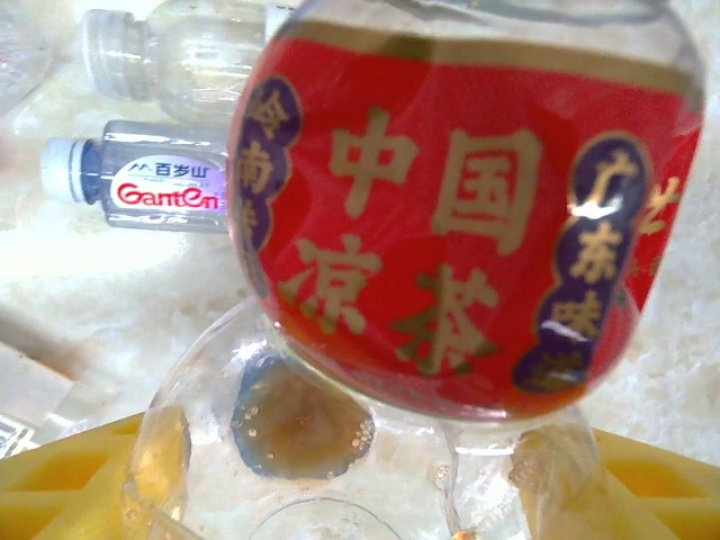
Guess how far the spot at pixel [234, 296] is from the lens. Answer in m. 0.290
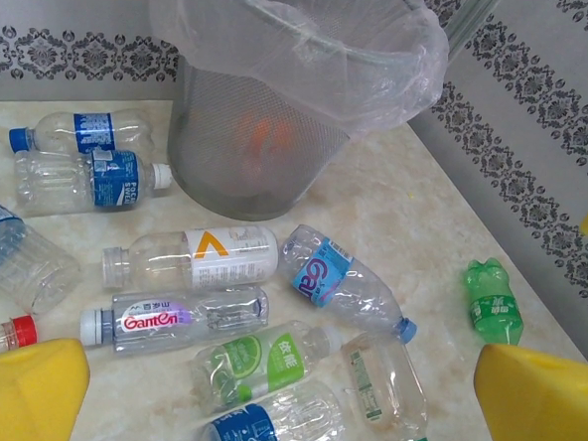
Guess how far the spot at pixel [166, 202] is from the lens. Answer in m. 0.498
